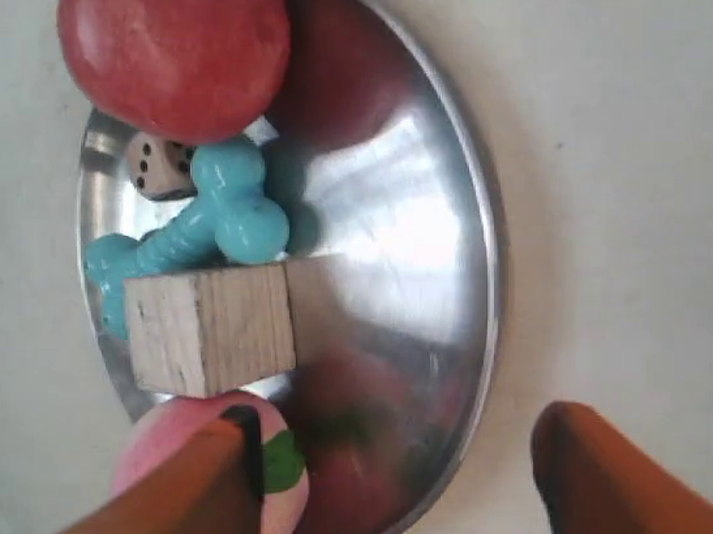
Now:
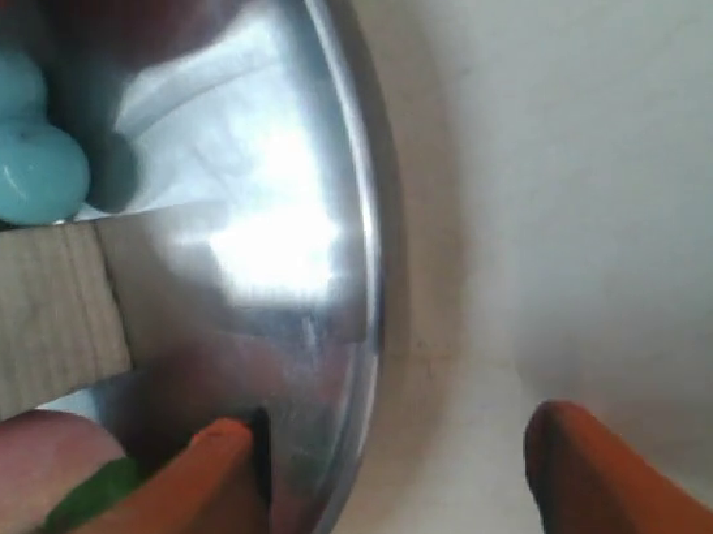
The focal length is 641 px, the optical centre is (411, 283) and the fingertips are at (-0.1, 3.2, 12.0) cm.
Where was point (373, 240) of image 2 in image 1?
[494, 304]
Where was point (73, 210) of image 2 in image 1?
[275, 255]
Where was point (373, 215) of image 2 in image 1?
[496, 286]
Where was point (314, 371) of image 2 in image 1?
[435, 391]
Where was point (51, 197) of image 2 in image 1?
[265, 247]
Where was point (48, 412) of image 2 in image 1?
[245, 392]
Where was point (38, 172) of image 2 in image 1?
[261, 231]
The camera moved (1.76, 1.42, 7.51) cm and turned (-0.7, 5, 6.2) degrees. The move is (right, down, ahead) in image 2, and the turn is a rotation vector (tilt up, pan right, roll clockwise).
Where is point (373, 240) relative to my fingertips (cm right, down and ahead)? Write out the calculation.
Match in image 1: (494, 304)
Lens distortion: small
Corrected for the turn = (494, 304) rotated by (0.7, -5, -6.2) degrees = (439, 290)
Disparity in x = 439 - 373 = 66 px
Pixels from centre = 439 - 411 = 28 px
Depth = (focal length × move right - pixels from centre × move ahead) / disparity = (641 × 1.76 - 28 × 7.51) / 66 = (1128.16 - 210.28) / 66 = 917.88 / 66 = 13.9 cm
Right of the camera = (x - centre x) × depth / focal length = (373 - 411) × 13.9 / 641 = -0.8 cm
Down from the camera = (y - centre y) × depth / focal length = (240 - 283) × 13.9 / 641 = -0.9 cm
From the fingertips = (right, down, depth) - fingertips = (-0.8, -0.9, 13.9) - (-0.1, 3.2, 12.0) = (-0.7, -4.1, 1.9) cm
Between the fingers? no
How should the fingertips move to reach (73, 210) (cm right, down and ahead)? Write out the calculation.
Match in image 1: (275, 255)
Lens distortion: small
Corrected for the turn = (275, 255) rotated by (0.7, -5, -6.2) degrees = (213, 265)
Disparity in x = 213 - 73 = 140 px
Pixels from centre = 213 - 411 = -198 px
Depth = (focal length × move right - pixels from centre × move ahead) / disparity = (641 × 1.76 - (-198) × 7.51) / 140 = (1128.16 - (-1486.98)) / 140 = 2615.14 / 140 = 18.7 cm
Right of the camera ≈ -9.7 cm
Down from the camera ≈ -2.1 cm
From the fingertips = (right, down, depth) - fingertips = (-9.7, -2.1, 18.7) - (-0.1, 3.2, 12.0) = (-9.6, -5.3, 6.7) cm
Between the fingers? no
